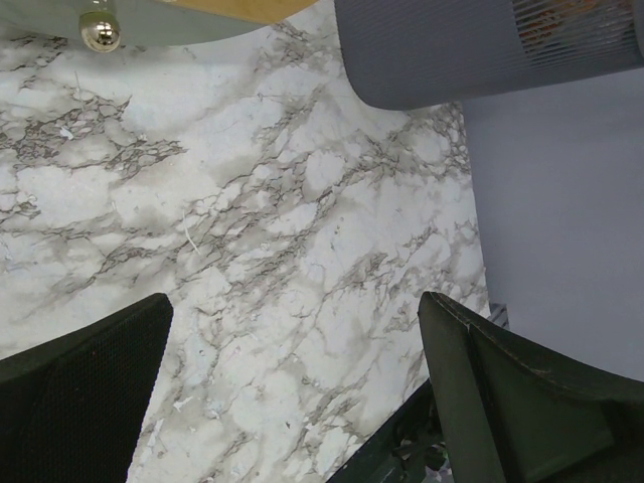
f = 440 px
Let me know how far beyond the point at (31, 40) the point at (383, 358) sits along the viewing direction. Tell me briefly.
It's 11.3 inches deeper.
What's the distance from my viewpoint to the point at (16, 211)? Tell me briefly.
Close to 10.8 inches.
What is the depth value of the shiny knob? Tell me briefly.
Somewhere near 10.0 inches.
